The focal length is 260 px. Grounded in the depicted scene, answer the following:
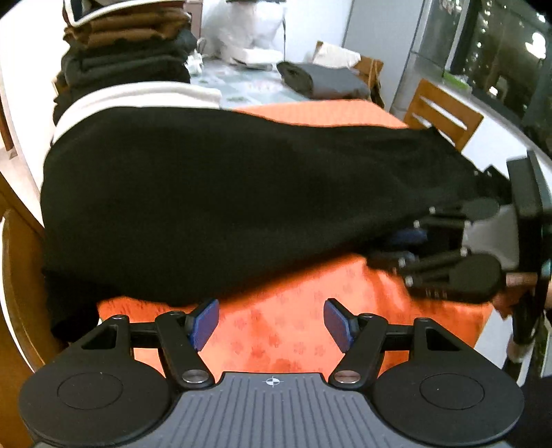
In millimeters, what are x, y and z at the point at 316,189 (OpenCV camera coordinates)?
(47, -54, 276)

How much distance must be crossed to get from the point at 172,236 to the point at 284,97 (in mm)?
561

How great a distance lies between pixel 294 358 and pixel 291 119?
46.4 cm

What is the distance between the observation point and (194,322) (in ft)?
0.318

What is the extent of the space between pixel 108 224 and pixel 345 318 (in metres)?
0.186

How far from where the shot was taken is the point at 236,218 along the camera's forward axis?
230 mm

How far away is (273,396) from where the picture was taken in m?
0.054

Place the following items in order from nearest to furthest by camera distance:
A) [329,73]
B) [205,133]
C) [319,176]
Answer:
[205,133], [319,176], [329,73]

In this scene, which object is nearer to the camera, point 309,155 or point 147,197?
point 147,197

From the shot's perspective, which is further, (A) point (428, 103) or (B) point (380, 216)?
(A) point (428, 103)

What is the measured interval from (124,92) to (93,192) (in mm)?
192

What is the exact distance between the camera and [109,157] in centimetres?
20.3

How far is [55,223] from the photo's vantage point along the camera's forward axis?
167mm

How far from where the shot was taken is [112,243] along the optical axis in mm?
176

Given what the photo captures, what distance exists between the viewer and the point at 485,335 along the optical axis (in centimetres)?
22.2

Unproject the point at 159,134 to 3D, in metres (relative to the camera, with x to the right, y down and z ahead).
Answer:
(-0.116, -0.108, 0.233)

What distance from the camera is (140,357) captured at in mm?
169

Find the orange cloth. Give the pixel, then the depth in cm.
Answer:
(286, 331), 21.1 cm

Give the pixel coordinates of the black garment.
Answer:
(214, 192)
